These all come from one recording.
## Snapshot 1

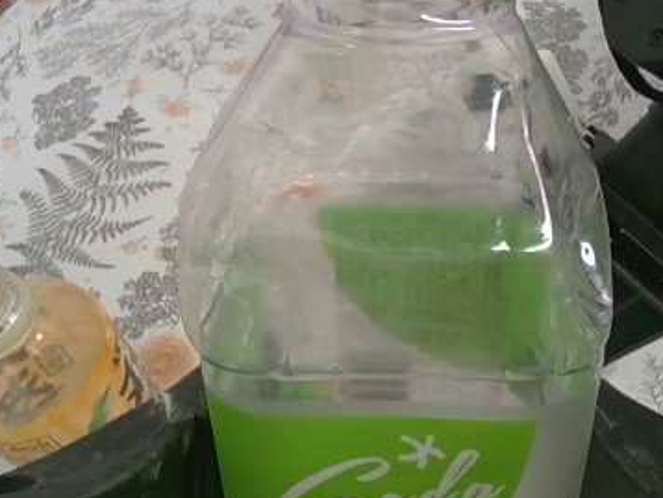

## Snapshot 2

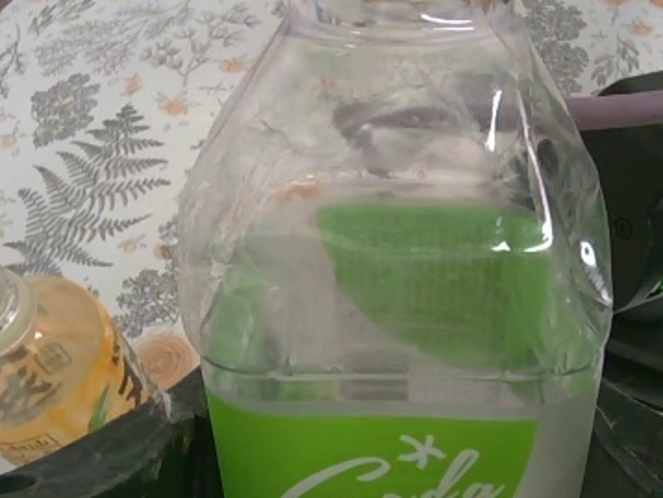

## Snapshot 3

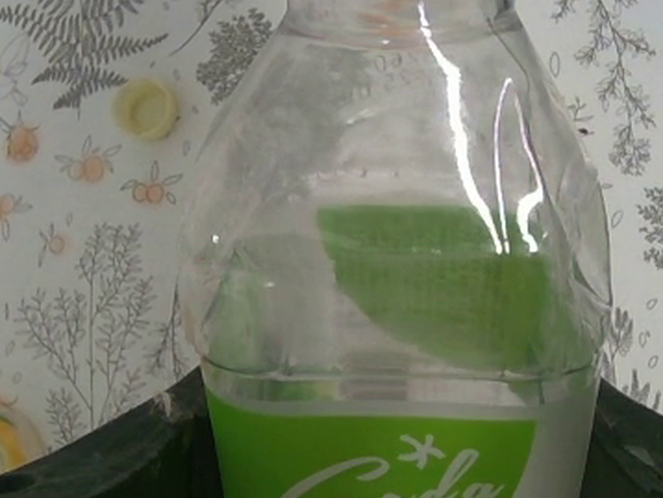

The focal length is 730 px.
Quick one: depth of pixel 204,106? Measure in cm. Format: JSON {"answer_cm": 36.9}
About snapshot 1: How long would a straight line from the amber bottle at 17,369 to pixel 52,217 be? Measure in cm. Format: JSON {"answer_cm": 29.0}
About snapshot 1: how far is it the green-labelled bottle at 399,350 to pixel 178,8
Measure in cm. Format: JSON {"answer_cm": 59.8}
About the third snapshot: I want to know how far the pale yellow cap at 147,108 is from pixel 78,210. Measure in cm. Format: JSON {"answer_cm": 6.2}
